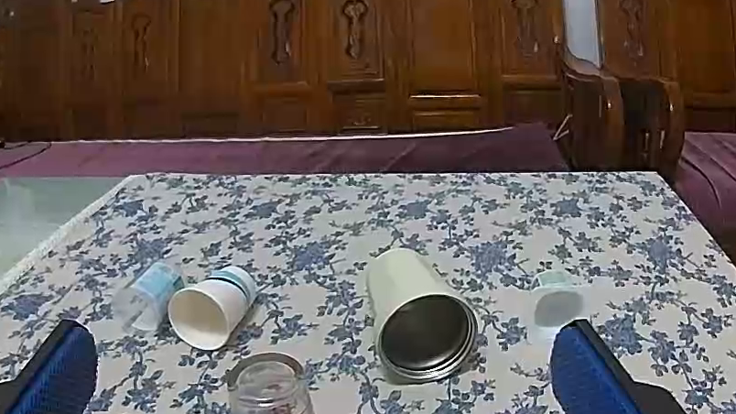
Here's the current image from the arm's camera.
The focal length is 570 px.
teleop here, will the white paper cup at pixel (207, 311) fit between the pads at 3 centimetres open? Answer in JSON.
Answer: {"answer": false}
